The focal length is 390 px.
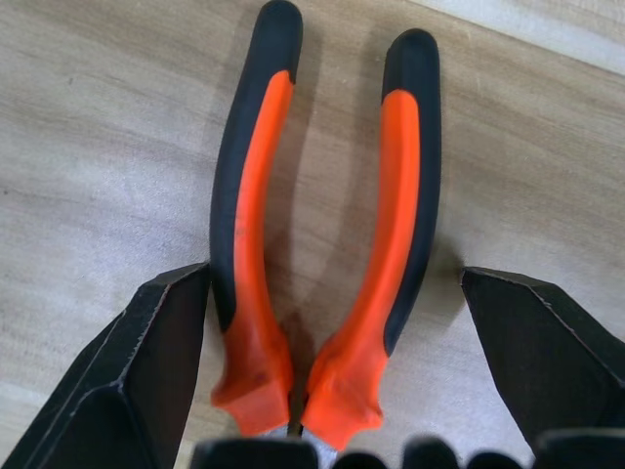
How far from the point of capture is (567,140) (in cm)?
10.7

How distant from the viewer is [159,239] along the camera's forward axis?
10.4 centimetres

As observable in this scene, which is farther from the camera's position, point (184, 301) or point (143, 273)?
point (143, 273)

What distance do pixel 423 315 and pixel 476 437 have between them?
35mm

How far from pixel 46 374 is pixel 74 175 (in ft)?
0.18

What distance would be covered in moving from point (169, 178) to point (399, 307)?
0.07m

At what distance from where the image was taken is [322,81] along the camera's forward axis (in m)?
0.10

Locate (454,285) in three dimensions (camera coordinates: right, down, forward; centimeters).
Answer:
(3.9, 1.3, 10.1)

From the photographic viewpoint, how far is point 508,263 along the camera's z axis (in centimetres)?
10.0

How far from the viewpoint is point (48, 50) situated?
0.10m

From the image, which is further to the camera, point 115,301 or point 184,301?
point 115,301

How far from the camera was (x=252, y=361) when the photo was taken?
0.09 m

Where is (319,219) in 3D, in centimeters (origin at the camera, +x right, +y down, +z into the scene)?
(0.3, -0.4, 10.6)

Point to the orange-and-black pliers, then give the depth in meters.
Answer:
(379, 254), 0.092 meters

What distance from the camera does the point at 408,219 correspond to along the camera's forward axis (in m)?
0.09

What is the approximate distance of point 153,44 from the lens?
0.10m

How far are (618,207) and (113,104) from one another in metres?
0.14
